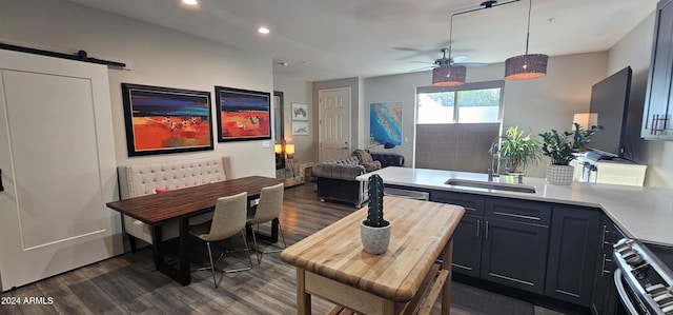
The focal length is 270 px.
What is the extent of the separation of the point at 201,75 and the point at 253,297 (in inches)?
122

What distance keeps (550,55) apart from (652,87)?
11.4 feet

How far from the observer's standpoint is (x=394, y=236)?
1.29 meters

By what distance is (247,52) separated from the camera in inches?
175

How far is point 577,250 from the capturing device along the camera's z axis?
197 cm

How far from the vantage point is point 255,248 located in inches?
127

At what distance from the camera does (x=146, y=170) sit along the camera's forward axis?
3195mm

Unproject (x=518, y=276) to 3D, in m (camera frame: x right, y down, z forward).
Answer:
(1.51, 0.98, 2.19)

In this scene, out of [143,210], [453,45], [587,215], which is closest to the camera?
[587,215]

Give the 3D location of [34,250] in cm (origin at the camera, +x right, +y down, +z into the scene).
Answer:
(-282, 86, 248)

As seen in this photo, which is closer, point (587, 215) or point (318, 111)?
point (587, 215)

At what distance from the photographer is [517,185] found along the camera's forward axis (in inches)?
97.0

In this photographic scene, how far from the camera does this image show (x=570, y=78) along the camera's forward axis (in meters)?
4.87

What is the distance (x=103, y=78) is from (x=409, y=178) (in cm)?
342

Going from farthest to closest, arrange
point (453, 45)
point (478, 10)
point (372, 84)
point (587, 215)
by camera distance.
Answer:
point (372, 84) > point (453, 45) > point (478, 10) > point (587, 215)

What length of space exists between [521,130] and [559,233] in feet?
13.4

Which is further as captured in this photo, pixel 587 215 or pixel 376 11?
pixel 376 11

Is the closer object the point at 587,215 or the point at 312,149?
the point at 587,215

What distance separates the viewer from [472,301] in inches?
87.4

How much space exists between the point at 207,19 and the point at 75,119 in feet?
5.70

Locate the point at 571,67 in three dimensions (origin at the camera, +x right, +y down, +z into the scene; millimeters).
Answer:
(4283, -1629, 4844)

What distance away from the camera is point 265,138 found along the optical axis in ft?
16.1

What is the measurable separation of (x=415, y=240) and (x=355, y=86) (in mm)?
6201
